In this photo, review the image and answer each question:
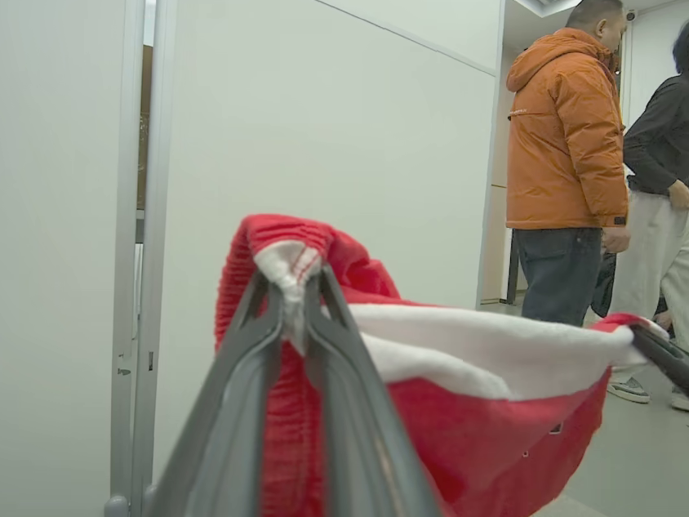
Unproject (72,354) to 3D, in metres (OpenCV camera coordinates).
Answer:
(-0.452, 0.163, 0.608)

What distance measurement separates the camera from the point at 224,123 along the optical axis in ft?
2.437

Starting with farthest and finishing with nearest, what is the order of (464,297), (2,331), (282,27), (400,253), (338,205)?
1. (464,297)
2. (400,253)
3. (338,205)
4. (282,27)
5. (2,331)

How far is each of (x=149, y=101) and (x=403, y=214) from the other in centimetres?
67.4

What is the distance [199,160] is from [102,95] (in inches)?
7.71

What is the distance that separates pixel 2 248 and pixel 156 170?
0.896 ft

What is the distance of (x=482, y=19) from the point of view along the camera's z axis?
3.900 feet

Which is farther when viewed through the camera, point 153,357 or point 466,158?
point 466,158

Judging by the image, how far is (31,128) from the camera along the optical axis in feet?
1.750

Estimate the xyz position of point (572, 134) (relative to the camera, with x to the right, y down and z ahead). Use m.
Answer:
(0.759, -0.420, 1.430)

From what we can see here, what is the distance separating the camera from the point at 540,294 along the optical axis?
1692 mm

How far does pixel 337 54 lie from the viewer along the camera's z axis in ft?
2.904

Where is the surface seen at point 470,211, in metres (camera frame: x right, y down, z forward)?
(0.376, -0.144, 1.259)

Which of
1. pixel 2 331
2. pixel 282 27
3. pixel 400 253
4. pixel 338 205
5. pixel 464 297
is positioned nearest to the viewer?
pixel 2 331

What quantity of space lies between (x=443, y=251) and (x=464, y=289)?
0.161 meters

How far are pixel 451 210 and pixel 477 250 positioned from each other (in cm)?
18.0

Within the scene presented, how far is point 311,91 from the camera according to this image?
85.6 centimetres

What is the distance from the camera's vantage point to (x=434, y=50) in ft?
3.542

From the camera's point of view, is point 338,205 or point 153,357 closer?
point 153,357

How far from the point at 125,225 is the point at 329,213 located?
44.3 cm

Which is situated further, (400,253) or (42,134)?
(400,253)

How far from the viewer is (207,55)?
2.314 ft

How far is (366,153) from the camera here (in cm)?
97.3
